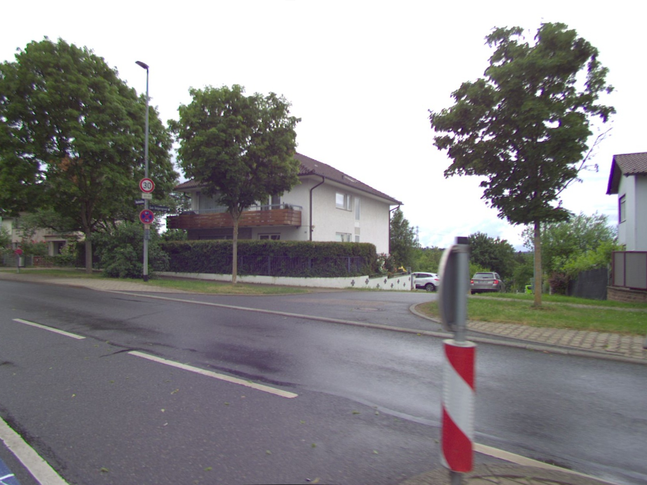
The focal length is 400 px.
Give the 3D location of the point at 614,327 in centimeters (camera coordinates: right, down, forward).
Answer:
(477, 137, 705)

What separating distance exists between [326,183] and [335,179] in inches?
66.8

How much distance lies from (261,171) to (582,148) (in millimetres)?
12154

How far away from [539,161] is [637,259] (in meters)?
7.15

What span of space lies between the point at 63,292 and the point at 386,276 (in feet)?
58.9

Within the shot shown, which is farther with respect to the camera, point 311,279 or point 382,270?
point 382,270

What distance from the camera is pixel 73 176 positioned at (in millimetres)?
19985

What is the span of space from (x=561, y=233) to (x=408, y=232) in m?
14.9

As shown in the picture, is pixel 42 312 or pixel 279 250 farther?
pixel 279 250

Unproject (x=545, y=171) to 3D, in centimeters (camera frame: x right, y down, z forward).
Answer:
(541, -170, 1034)

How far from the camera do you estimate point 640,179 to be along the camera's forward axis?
2238 centimetres

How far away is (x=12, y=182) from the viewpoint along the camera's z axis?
56.5 feet

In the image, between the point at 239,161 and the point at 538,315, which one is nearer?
the point at 538,315

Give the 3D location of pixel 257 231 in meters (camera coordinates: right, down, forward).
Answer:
(-4.41, -0.68, 26.53)

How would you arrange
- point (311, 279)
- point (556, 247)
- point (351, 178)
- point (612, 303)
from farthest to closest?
point (351, 178) > point (556, 247) > point (311, 279) > point (612, 303)

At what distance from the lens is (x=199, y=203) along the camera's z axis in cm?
2970

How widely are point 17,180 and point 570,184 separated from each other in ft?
71.6

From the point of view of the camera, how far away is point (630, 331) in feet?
22.5

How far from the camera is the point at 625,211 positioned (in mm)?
26870

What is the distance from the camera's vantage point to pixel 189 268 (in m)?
22.7

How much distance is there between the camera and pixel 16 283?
17.0 meters

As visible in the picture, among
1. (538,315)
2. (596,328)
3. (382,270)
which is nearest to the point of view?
(596,328)

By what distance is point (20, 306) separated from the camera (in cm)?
978
